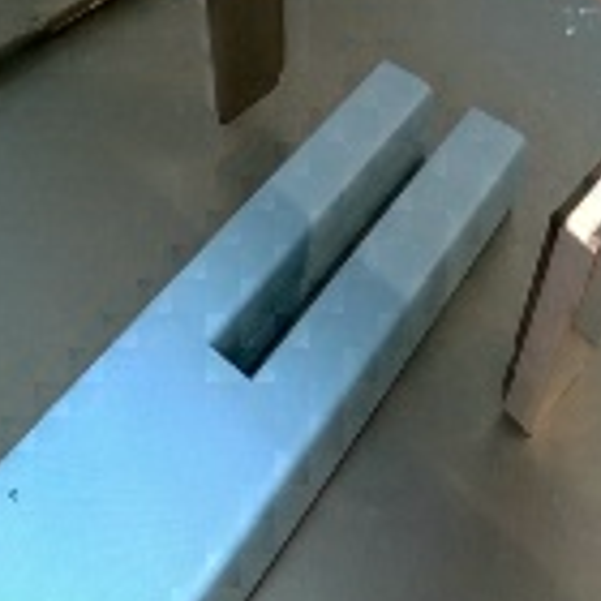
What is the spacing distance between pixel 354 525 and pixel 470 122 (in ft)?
0.244

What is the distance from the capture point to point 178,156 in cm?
17.5

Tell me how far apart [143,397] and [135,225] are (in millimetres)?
54

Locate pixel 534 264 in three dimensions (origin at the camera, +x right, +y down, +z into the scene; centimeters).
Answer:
(5.3, -0.6, 15.0)

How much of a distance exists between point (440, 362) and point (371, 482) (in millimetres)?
26

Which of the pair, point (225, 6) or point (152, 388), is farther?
point (225, 6)

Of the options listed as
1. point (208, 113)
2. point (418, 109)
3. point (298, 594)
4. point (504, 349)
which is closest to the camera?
point (298, 594)

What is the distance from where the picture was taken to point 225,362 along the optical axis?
119 millimetres

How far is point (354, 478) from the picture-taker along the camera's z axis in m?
0.123

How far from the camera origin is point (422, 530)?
117 millimetres

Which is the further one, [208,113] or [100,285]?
[208,113]

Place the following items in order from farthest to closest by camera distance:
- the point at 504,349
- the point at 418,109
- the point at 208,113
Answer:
the point at 208,113 → the point at 418,109 → the point at 504,349

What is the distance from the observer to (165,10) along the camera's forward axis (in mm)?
213

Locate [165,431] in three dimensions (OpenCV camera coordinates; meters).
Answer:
(-0.022, 0.016, 0.112)

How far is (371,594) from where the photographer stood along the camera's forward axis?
0.112 meters

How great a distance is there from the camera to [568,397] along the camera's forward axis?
0.130m

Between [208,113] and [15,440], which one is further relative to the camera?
[208,113]

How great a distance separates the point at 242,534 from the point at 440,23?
14.3cm

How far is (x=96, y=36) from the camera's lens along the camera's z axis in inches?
8.12

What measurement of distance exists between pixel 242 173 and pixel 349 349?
2.52 inches

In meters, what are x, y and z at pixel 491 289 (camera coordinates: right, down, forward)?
(0.042, -0.002, 0.146)

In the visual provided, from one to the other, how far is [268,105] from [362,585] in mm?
106

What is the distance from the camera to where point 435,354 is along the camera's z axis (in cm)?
13.8
